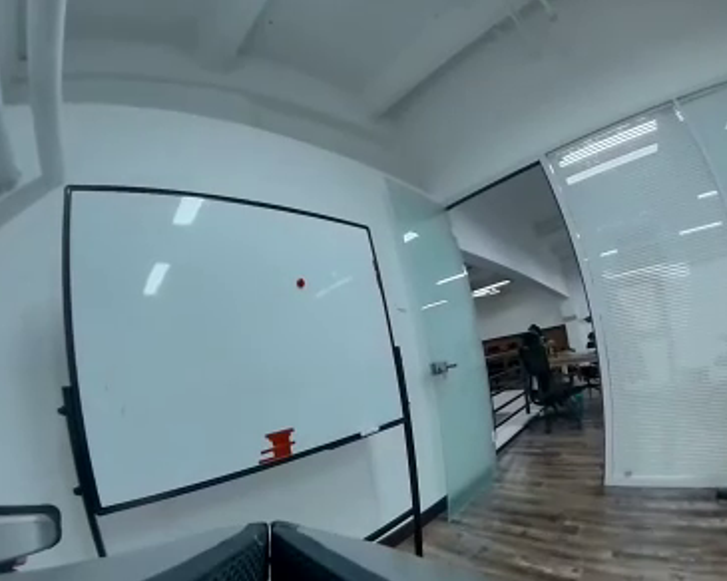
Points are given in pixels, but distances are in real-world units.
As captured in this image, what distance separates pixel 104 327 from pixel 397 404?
1.119 m

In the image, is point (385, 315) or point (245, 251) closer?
point (245, 251)

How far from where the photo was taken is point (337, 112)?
2520mm

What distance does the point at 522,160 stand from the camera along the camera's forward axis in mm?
2290

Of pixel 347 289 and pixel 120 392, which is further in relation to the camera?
pixel 347 289

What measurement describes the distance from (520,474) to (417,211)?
2230 millimetres

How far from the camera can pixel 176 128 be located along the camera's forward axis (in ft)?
4.174

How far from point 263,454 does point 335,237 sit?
88.6 centimetres

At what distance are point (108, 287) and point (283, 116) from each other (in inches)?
69.94

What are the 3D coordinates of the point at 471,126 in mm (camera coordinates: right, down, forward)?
(922, -1366, 2537)

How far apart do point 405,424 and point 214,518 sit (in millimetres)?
884

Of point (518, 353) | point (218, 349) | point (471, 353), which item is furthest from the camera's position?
point (518, 353)

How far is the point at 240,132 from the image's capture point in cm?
153.2

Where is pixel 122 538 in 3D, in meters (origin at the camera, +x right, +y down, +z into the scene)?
(-0.756, 0.789, 0.544)

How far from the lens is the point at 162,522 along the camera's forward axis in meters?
0.659

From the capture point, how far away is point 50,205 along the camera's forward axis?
775 mm

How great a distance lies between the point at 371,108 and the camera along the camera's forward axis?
2.789m

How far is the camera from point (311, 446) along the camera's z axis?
87.5 cm

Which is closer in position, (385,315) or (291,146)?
(385,315)

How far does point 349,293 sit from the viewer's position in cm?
122.8

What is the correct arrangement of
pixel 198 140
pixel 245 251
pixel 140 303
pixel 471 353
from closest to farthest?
pixel 140 303 < pixel 245 251 < pixel 198 140 < pixel 471 353

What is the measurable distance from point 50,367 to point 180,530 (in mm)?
749

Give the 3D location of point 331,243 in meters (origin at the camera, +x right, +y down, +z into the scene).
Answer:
(-0.124, -0.191, 1.249)
